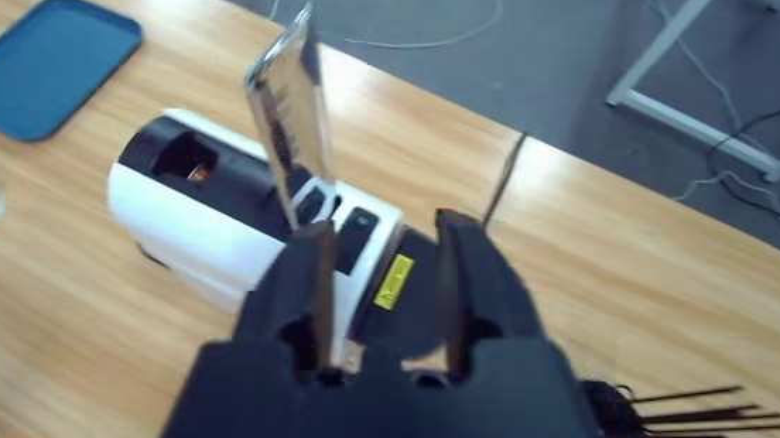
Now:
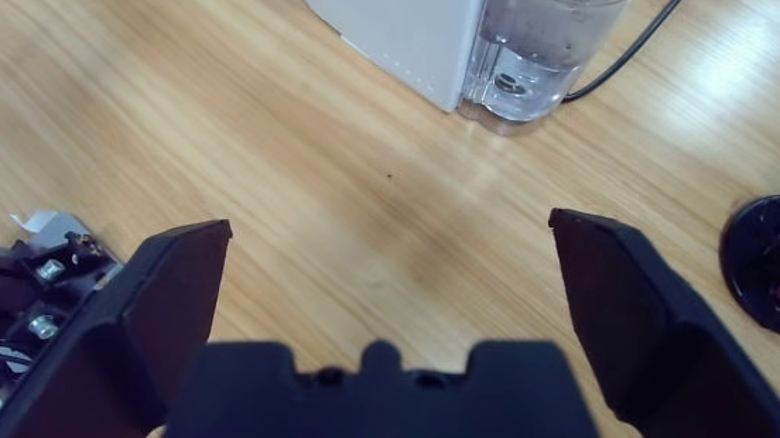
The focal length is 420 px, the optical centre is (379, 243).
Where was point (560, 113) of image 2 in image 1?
hidden
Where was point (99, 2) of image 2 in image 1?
out of view
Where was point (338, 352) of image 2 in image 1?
out of view
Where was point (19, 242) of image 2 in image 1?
out of view
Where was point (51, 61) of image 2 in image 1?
out of view
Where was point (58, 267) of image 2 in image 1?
out of view
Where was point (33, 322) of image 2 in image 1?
out of view
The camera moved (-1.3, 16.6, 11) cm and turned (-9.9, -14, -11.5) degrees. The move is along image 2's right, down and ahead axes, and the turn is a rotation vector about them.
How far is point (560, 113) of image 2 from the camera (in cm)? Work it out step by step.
Match in image 1: hidden, so can't triangulate
Depth by eye ≈ 35.3 cm
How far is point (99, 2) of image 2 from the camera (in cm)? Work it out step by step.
Match in image 1: out of view, so can't triangulate
Depth by eye ≈ 40.3 cm
